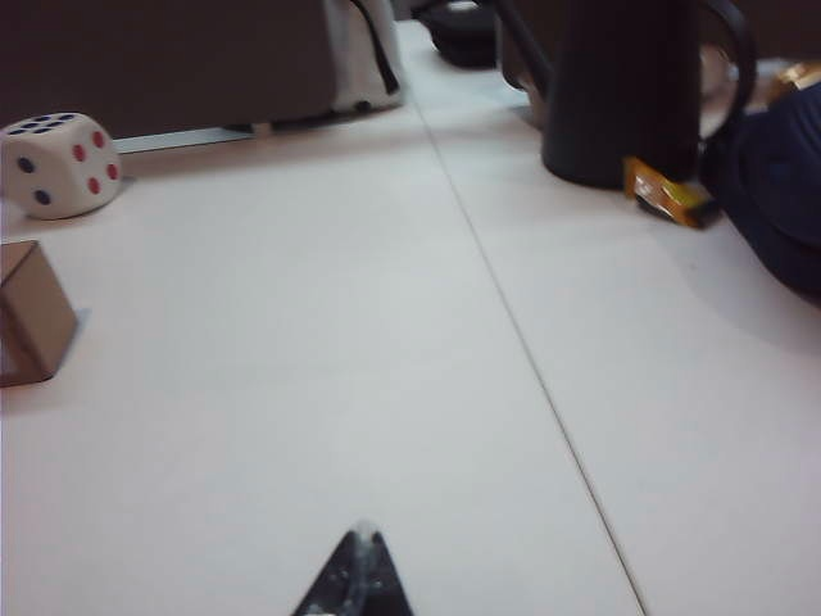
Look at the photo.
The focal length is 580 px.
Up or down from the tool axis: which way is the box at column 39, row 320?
down
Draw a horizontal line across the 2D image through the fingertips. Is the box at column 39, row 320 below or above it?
above
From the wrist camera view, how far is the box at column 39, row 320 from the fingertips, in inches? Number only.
13.7
